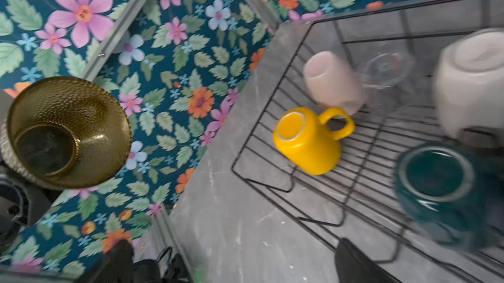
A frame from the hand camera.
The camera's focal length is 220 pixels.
What is the depth gap between the gripper fingertips and the upturned dark green mug at pixel (441, 192), along the approach direction only (m)? Digits only.
0.079
Looking at this frame, should the TCP go left to align with the upturned dark green mug at pixel (441, 192)? Answer yes or no.
no
